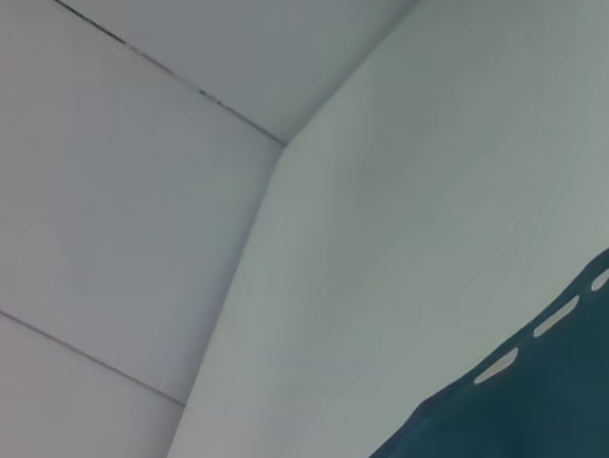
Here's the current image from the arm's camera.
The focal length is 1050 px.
[request] Looking at this photo, what's the depth of the surface at (127, 168)?
a) 87 in
b) 46 in
[reply] b
[request] With the surface at (354, 239) as zero, what's the depth of the surface at (20, 86)?
a) 1 in
b) 5 in
c) 11 in
d) 3 in
[reply] c
[request] From the camera's point of view, is the surface at (437, 451) more than 9.6 in away?
a) Yes
b) No
[reply] a
[request] is the camera less than 10 in away from the surface at (564, 180)
a) Yes
b) No
[reply] b
[request] Between the surface at (437, 451) and the surface at (347, 110), how far is it?
a) 25 in
b) 13 in
[reply] a
